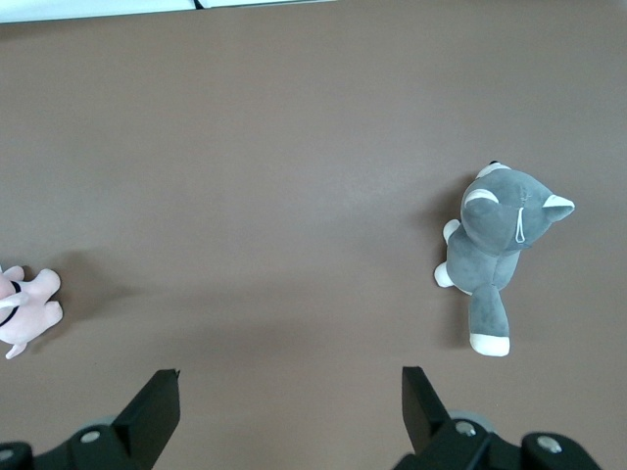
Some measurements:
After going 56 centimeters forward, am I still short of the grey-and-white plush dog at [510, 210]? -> no
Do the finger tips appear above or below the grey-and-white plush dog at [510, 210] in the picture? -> below
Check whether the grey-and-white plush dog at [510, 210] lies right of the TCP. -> yes
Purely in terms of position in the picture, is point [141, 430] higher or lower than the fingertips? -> lower
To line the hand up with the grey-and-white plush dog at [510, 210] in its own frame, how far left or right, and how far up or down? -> right: 26.1 centimeters; up: 5.6 centimeters
